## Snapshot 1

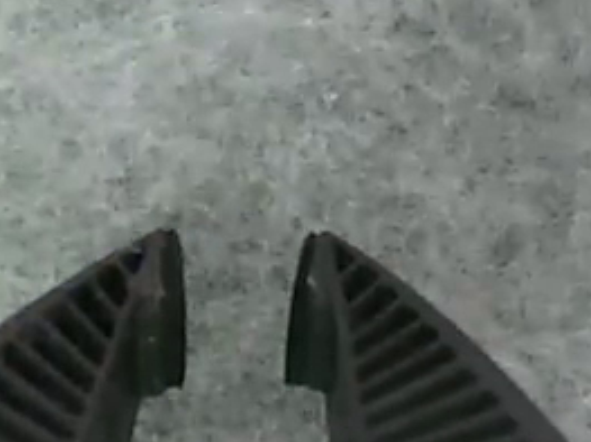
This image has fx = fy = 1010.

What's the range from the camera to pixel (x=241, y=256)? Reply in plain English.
Pixel (x=241, y=256) appears at a camera distance of 5.9 inches.
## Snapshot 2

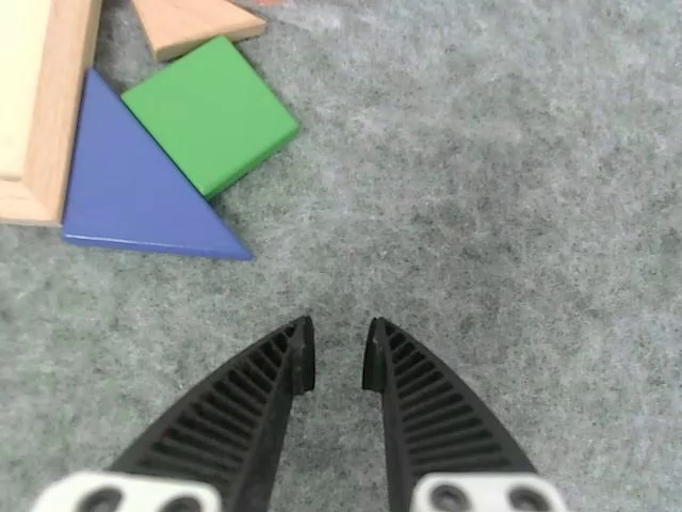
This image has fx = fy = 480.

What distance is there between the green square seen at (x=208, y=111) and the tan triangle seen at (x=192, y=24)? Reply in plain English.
The actual distance between the green square seen at (x=208, y=111) and the tan triangle seen at (x=192, y=24) is close to 1.1 inches.
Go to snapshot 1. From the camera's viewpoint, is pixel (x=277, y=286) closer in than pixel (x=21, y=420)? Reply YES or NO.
NO
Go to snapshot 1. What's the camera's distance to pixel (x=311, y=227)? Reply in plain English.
Relative to the camera, pixel (x=311, y=227) sits at a depth of 6.0 inches.
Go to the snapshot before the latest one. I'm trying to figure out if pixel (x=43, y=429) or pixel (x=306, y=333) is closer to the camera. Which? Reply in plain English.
Comparing pixel (x=43, y=429) with pixel (x=306, y=333), the nearer to the camera is pixel (x=43, y=429).
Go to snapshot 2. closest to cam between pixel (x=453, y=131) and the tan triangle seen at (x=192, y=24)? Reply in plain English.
Of pixel (x=453, y=131) and the tan triangle seen at (x=192, y=24), nearest the camera position is the tan triangle seen at (x=192, y=24).
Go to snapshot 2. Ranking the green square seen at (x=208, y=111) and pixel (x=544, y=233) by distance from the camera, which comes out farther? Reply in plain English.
Between the green square seen at (x=208, y=111) and pixel (x=544, y=233), the greater distance from the camera belongs to pixel (x=544, y=233).
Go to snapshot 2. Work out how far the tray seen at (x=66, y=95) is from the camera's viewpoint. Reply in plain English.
Relative to the camera, the tray seen at (x=66, y=95) sits at a depth of 5.2 inches.
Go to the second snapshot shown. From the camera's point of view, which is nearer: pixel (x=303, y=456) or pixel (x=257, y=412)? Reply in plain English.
Of pixel (x=303, y=456) and pixel (x=257, y=412), the one in front from the camera's view is pixel (x=257, y=412).
